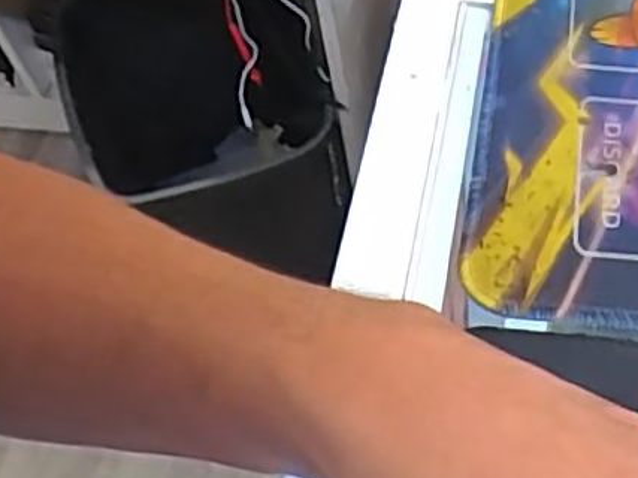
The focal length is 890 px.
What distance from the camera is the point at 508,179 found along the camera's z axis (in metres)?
0.331

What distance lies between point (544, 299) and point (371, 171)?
0.361 feet

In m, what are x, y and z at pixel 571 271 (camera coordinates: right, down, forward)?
(0.089, 0.012, 0.306)

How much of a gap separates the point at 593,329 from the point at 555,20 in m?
0.152

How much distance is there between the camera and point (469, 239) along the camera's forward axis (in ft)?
1.055

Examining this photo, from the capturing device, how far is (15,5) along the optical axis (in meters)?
1.569

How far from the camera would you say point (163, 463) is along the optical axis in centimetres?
139.3

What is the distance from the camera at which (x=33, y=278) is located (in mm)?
306

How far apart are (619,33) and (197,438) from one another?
23.1 centimetres

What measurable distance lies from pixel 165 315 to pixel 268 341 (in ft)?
0.118

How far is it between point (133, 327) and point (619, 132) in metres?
0.189

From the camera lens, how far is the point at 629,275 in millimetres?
301

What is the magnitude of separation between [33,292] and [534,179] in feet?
0.558

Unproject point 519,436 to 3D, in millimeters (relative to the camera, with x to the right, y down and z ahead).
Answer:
(48, 48, 214)

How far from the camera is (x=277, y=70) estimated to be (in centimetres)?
110.9

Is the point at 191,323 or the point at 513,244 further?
the point at 513,244

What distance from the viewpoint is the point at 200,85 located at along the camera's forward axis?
156.8 cm

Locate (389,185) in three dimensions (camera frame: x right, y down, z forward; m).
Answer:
(0.030, -0.022, 0.379)

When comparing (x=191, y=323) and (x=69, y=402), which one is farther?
(x=69, y=402)

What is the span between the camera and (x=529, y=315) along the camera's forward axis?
30.1cm
